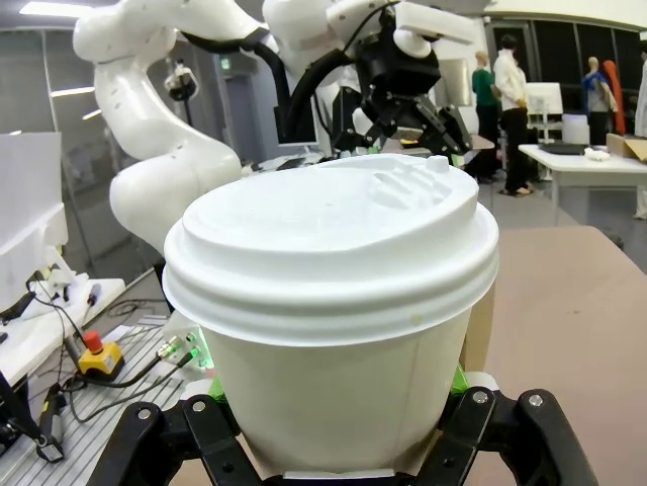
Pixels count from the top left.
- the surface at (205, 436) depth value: 8.6cm
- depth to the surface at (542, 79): 459.3cm
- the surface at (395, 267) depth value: 6.7cm
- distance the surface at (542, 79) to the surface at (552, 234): 561.1cm
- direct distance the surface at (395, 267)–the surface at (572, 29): 660.4cm
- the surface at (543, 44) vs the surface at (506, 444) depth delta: 428.0cm
